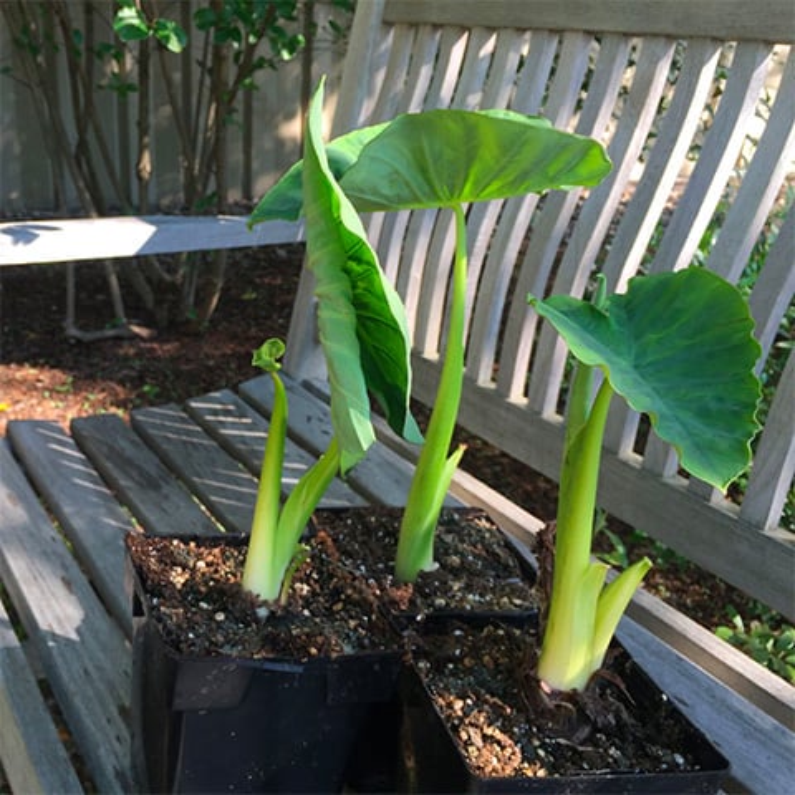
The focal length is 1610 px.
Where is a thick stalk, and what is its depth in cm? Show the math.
Pixel: (438, 434)
Endpoints: (411, 580), (461, 209)
Span in the image = sqrt((461 - 411)**2 + (580 - 209)**2) = 374 px
Actual span ~ 19.0 cm
Distance = focal length * actual span / span in the image = 1610 * 19.0 / 374 = 81.8 cm
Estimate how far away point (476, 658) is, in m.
0.769
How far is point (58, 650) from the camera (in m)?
0.909
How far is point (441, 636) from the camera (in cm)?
78.2
